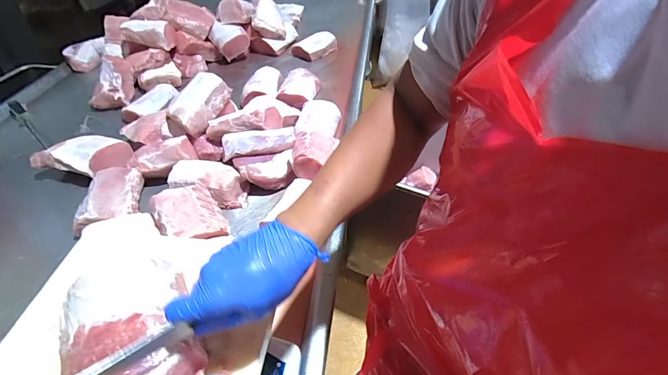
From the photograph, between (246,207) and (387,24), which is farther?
(387,24)

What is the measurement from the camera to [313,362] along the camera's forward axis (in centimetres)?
51.3

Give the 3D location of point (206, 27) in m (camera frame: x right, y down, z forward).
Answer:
(-0.475, -0.599, 1.248)

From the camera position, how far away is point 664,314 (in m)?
0.12

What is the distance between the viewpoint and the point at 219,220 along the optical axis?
0.65m

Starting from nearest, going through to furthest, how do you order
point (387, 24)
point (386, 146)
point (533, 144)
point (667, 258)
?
point (667, 258) → point (533, 144) → point (386, 146) → point (387, 24)

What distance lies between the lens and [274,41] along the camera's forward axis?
1.30 m

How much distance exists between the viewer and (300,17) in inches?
60.88

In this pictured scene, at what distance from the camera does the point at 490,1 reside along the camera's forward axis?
0.761 ft

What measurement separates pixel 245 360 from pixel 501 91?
35.4 cm

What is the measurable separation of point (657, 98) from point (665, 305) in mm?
78

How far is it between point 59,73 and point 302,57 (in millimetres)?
946

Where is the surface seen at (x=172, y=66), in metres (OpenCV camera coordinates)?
(-0.561, -0.421, 1.161)

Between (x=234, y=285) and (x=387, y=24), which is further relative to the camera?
(x=387, y=24)

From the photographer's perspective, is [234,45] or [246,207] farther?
[234,45]

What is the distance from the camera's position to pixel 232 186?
28.91 inches

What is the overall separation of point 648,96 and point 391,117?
0.26m

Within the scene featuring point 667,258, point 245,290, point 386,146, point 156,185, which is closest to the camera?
point 667,258

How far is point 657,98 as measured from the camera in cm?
13.1

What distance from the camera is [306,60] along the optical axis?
50.77 inches

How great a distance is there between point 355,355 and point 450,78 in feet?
4.20

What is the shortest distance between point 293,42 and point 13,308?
3.883ft

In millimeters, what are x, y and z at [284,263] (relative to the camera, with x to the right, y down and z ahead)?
(-45, 70, 305)
